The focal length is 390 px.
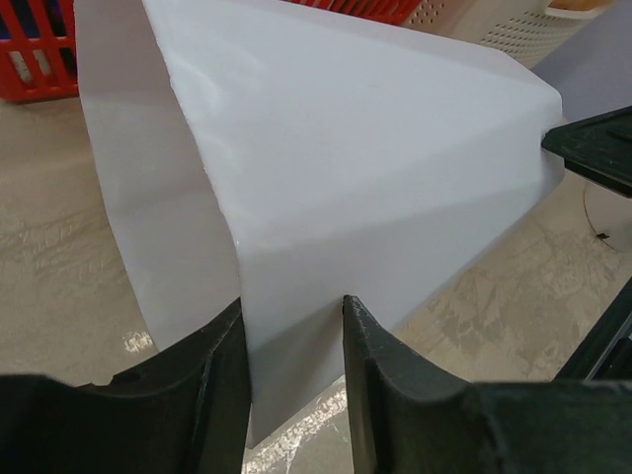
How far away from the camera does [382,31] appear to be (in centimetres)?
18.3

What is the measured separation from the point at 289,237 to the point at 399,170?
59 mm

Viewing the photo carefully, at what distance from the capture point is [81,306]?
10.01 inches

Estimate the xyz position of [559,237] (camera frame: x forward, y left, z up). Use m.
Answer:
(0.493, -0.307, 0.003)

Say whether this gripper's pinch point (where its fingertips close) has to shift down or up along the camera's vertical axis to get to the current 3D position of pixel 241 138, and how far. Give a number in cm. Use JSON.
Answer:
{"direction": "up", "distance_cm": 5.4}

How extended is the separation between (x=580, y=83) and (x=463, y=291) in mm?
471

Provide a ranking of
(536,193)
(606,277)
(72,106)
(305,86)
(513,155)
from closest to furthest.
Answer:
(305,86), (513,155), (536,193), (72,106), (606,277)

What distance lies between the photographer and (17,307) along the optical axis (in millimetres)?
240

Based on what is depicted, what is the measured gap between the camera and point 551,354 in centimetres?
41.4

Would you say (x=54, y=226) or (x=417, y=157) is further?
(x=54, y=226)

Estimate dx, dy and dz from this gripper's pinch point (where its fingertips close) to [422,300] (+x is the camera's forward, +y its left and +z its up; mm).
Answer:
(37, -56, -5)

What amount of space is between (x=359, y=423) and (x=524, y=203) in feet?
0.674

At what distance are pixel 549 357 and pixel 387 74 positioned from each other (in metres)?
0.384

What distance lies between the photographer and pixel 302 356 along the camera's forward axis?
5.41 inches

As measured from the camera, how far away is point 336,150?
133 millimetres

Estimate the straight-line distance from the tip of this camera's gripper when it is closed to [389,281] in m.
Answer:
0.038

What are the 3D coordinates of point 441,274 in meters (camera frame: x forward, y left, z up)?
(0.191, -0.059, -0.017)

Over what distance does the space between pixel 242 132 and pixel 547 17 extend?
1.516 feet

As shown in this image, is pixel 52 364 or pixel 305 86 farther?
pixel 52 364

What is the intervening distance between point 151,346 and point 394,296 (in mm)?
184

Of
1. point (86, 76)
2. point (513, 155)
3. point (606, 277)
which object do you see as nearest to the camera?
point (86, 76)

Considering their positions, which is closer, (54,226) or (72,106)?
(54,226)

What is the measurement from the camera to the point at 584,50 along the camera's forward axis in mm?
600

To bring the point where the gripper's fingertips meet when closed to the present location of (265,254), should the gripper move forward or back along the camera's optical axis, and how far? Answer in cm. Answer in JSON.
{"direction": "back", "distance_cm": 3.8}

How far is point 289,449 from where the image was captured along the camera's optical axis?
0.275m

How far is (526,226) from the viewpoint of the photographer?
473mm

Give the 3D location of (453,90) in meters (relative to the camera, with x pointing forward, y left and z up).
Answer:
(0.190, -0.065, 0.074)
